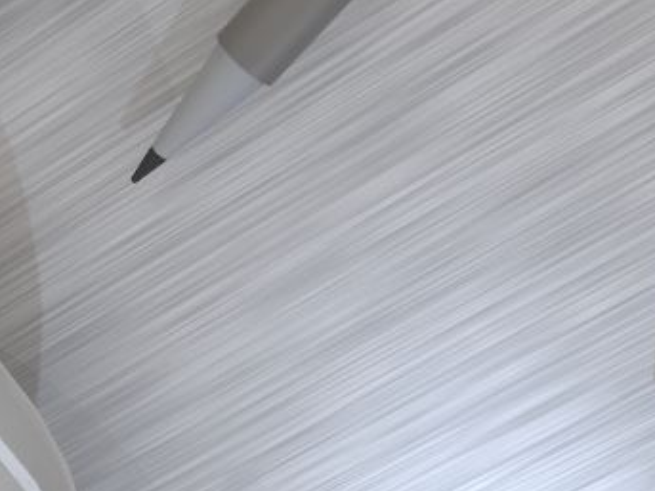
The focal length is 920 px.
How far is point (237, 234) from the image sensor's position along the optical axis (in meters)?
0.236

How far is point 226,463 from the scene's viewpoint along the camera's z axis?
26.4cm

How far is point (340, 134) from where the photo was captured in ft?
0.740

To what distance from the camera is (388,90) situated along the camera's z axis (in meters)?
0.221

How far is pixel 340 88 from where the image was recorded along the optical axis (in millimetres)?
221

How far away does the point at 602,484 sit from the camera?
0.878 ft

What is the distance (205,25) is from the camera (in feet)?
0.704

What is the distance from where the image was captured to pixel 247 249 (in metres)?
0.238
